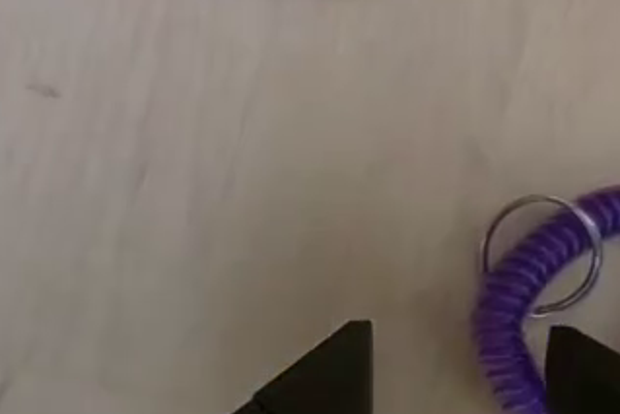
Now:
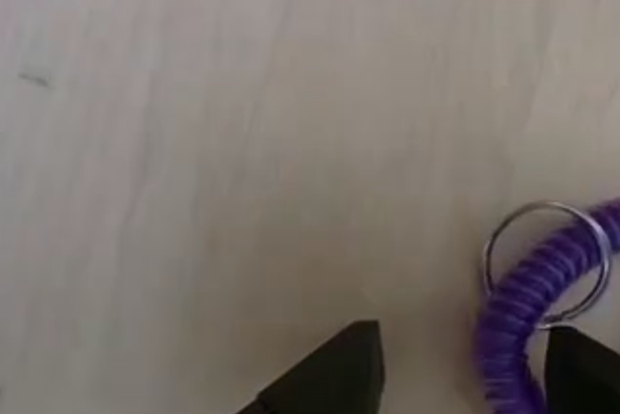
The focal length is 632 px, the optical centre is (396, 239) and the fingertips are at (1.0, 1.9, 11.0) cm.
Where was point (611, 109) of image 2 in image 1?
[584, 110]
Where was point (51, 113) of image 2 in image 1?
[57, 122]
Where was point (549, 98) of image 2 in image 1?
[524, 100]
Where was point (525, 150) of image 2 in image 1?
[504, 151]
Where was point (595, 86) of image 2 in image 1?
[571, 89]
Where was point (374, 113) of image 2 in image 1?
[356, 117]
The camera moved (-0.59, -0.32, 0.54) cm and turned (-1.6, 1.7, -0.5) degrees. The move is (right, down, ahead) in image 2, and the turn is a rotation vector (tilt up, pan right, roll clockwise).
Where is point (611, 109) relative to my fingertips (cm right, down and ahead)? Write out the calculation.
Same point in image 1: (584, 110)
Lens distortion: small
Corrected for the turn = (584, 110) rotated by (1.6, -1.7, 0.5) degrees = (566, 94)
Parallax in x = 566 - 611 = -45 px
Pixels from centre = 566 - 396 = 170 px
Depth = (focal length * move right - pixels from centre * move ahead) / parallax = (632 * (-0.59) - 170 * 0.54) / (-45) = (-372.88 - 91.8) / (-45) = -464.68 / (-45) = 10.3 cm
Right of the camera = (x - centre x) * depth / focal length = (611 - 396) * 10.3 / 632 = 3.5 cm
Down from the camera = (y - centre y) * depth / focal length = (109 - 239) * 10.3 / 632 = -2.1 cm
From the fingertips = (right, down, depth) - fingertips = (3.5, -2.1, 10.3) - (1.0, 1.9, 11.0) = (2.5, -4.0, -0.7) cm
Between the fingers? no
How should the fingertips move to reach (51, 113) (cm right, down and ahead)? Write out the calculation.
Same point in image 1: (57, 122)
Lens distortion: small
Corrected for the turn = (57, 122) rotated by (1.6, -1.7, 0.5) degrees = (32, 98)
Parallax in x = 32 - 51 = -19 px
Pixels from centre = 32 - 396 = -364 px
Depth = (focal length * move right - pixels from centre * move ahead) / parallax = (632 * (-0.59) - (-364) * 0.54) / (-19) = (-372.88 - (-196.56)) / (-19) = -176.32 / (-19) = 9.3 cm
Right of the camera = (x - centre x) * depth / focal length = (51 - 396) * 9.3 / 632 = -5.1 cm
Down from the camera = (y - centre y) * depth / focal length = (113 - 239) * 9.3 / 632 = -1.9 cm
From the fingertips = (right, down, depth) - fingertips = (-5.1, -1.9, 9.3) - (1.0, 1.9, 11.0) = (-6.1, -3.8, -1.7) cm
Between the fingers? no
